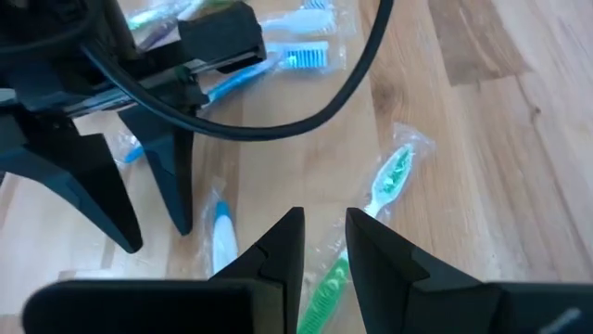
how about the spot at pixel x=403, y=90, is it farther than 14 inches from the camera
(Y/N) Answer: N
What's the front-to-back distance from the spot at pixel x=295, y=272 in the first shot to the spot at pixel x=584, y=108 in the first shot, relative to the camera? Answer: approx. 2.9 inches
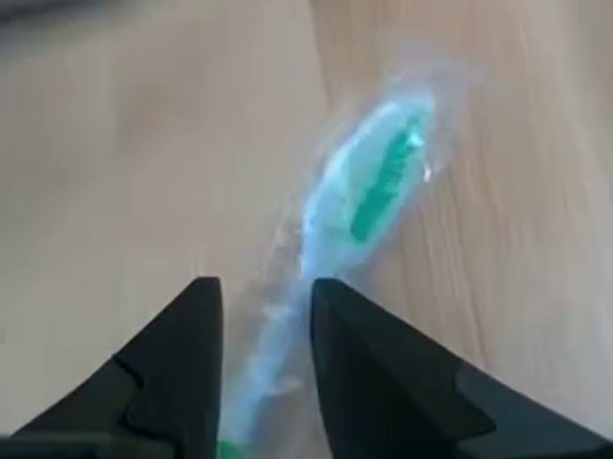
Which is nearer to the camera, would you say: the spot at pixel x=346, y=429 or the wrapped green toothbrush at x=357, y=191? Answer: the spot at pixel x=346, y=429
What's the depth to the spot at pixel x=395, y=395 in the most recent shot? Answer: approx. 2.8 inches
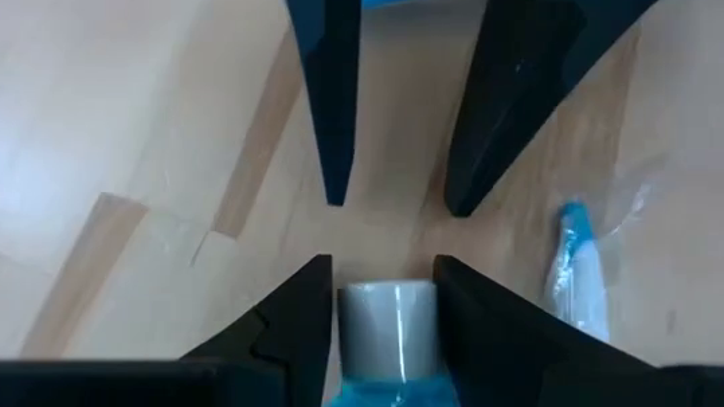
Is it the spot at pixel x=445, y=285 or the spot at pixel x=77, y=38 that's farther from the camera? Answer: the spot at pixel x=77, y=38
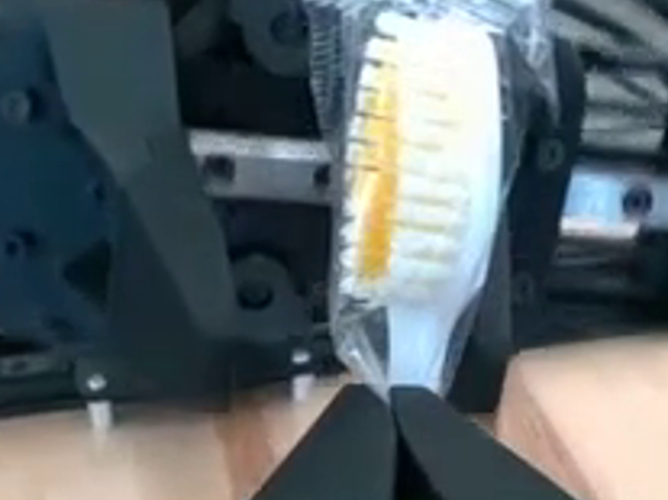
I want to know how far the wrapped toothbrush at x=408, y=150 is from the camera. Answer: approx. 4.4 inches
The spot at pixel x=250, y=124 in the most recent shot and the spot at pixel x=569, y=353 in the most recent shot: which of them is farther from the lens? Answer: the spot at pixel x=569, y=353 in the most recent shot
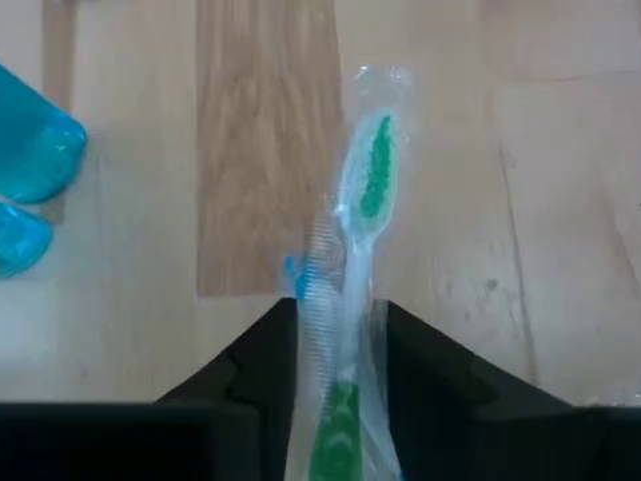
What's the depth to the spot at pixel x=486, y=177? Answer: approx. 4.9 inches
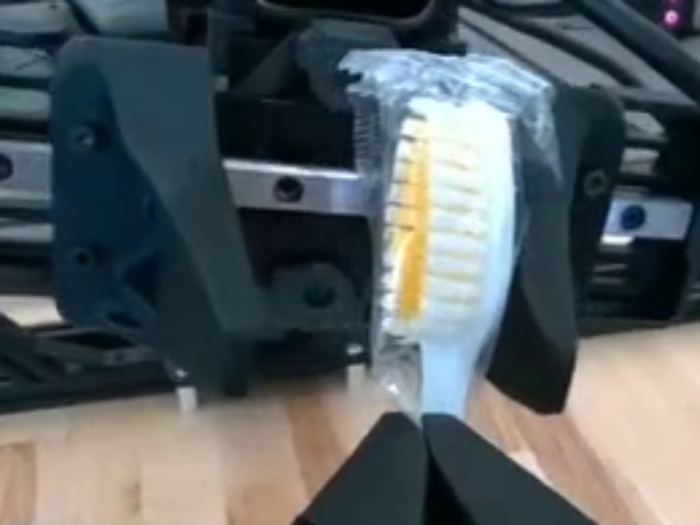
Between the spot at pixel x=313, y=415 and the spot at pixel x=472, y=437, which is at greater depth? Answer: the spot at pixel x=313, y=415
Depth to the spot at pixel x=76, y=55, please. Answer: approx. 6.3 inches
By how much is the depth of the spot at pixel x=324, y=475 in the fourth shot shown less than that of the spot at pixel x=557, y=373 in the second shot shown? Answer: 1.2 inches
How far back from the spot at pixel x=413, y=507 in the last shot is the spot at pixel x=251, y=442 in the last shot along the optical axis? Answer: approx. 16.9 inches
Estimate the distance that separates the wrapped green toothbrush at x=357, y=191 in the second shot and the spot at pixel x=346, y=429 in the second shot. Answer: approx. 1.9 inches
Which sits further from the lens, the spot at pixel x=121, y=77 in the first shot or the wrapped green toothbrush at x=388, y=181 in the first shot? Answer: the wrapped green toothbrush at x=388, y=181 in the first shot
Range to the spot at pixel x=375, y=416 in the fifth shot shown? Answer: approx. 4.4 inches
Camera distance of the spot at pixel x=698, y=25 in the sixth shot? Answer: approx. 202.3 inches
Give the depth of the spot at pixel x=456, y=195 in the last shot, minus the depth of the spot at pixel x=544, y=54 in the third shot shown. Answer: 1.2 inches
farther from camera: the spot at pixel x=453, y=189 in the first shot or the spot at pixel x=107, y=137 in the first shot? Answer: the spot at pixel x=107, y=137 in the first shot
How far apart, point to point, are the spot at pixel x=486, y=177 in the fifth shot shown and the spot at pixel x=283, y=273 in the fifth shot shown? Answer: approx. 2.5 inches
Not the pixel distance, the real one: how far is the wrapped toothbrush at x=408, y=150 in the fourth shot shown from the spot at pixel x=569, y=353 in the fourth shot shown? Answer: approx. 20.0 inches
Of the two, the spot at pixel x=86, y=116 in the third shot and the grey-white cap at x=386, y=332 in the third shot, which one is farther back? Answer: the spot at pixel x=86, y=116 in the third shot
